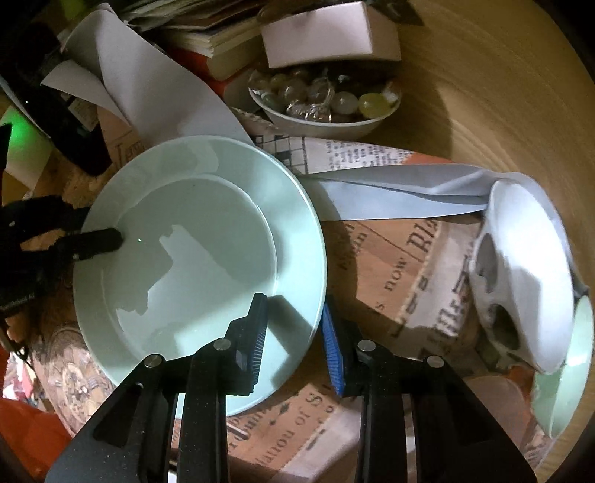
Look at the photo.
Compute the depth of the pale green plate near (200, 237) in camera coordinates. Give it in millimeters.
about 132 mm

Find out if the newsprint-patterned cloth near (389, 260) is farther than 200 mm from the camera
no

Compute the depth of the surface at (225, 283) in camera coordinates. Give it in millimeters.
about 126 mm

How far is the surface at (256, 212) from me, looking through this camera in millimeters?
about 135 mm

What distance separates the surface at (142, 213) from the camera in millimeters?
about 134 mm

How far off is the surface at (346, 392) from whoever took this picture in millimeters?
about 63 mm

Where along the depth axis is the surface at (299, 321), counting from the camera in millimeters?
about 112 mm

